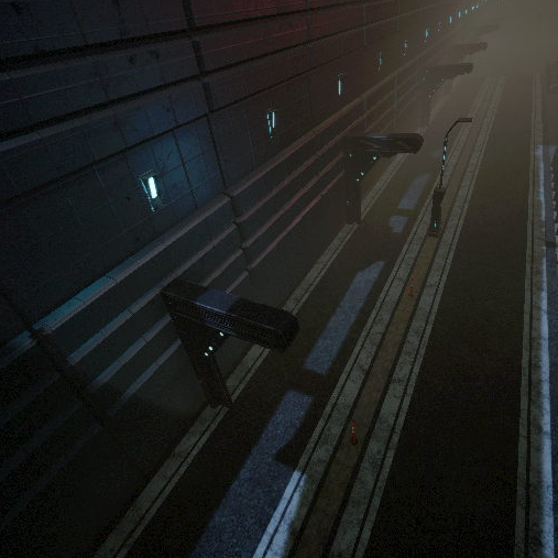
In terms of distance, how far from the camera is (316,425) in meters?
10.9

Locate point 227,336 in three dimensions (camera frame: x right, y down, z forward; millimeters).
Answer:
(-1271, 1394, 8911)

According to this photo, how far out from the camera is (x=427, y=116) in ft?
98.5

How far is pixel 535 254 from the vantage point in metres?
15.2

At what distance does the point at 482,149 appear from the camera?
81.9 ft

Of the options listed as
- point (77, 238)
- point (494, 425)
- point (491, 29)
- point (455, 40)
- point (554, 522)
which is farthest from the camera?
point (491, 29)

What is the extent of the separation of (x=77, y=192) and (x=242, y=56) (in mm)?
6014

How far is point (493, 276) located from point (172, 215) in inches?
513

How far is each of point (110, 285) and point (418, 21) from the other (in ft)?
92.2

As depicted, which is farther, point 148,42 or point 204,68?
point 204,68

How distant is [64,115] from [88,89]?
687 millimetres

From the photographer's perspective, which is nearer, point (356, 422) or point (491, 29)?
point (356, 422)

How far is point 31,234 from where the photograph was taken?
6.32 m

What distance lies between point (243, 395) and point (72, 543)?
5374 mm

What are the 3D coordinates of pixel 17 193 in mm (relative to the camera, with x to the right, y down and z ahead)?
(-4301, -1425, 5776)

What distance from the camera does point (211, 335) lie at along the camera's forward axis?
30.4ft

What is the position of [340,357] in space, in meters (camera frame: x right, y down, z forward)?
(2.19, 2.71, 12.62)

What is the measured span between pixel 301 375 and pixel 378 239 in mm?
8890

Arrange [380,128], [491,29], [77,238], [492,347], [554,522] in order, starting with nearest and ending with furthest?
[77,238], [554,522], [492,347], [380,128], [491,29]

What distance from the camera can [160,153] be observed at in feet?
26.8

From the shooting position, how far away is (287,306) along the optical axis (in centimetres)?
1504

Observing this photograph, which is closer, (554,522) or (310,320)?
(554,522)

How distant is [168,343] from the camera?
9.64 m
